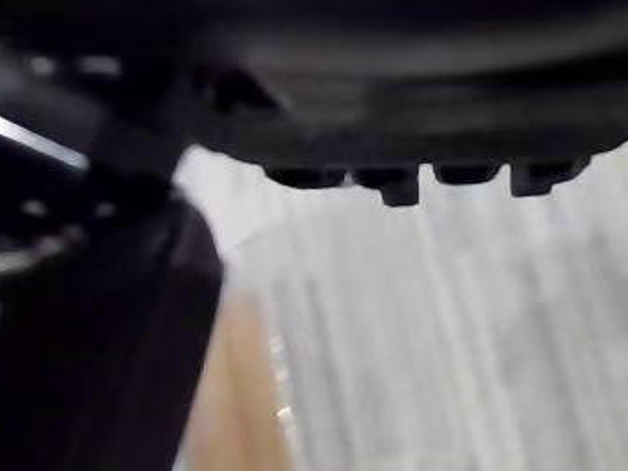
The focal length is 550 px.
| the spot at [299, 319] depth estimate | 44.1 inches. |
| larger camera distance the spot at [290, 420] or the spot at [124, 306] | The spot at [290, 420]. |
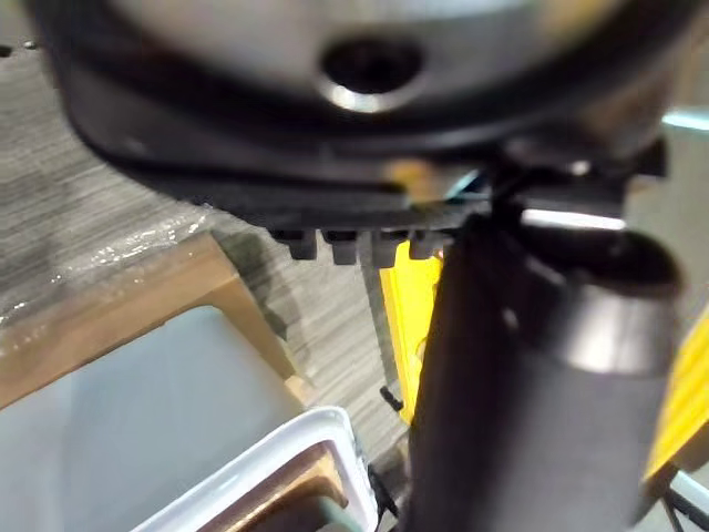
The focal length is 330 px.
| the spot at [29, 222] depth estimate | 20.4 inches. |
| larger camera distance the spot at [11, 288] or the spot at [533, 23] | The spot at [11, 288]. |
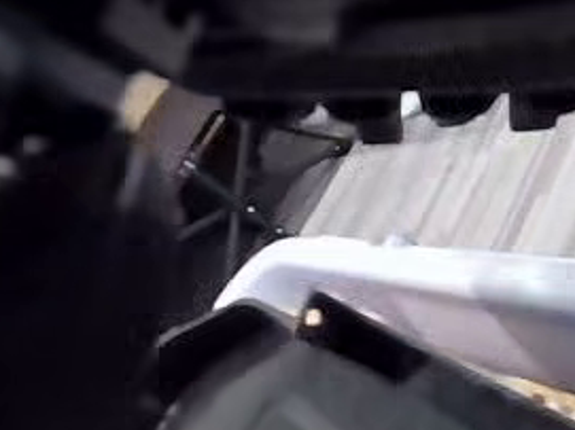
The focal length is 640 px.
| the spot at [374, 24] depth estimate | 2.3 inches. |
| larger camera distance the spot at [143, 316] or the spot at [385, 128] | The spot at [385, 128]. |
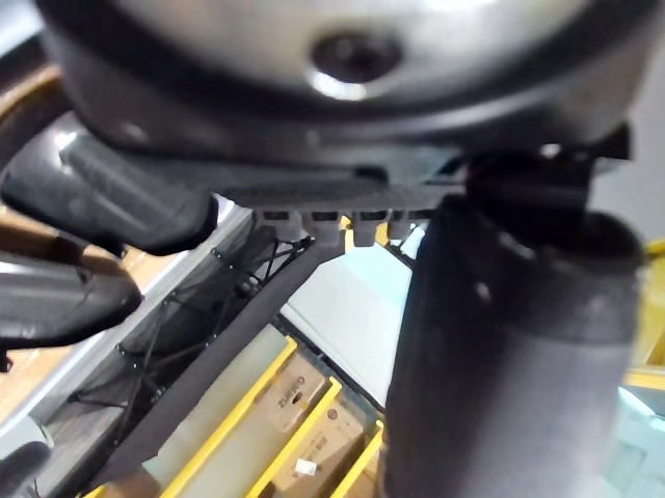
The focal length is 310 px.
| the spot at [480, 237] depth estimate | 1.8 inches. |
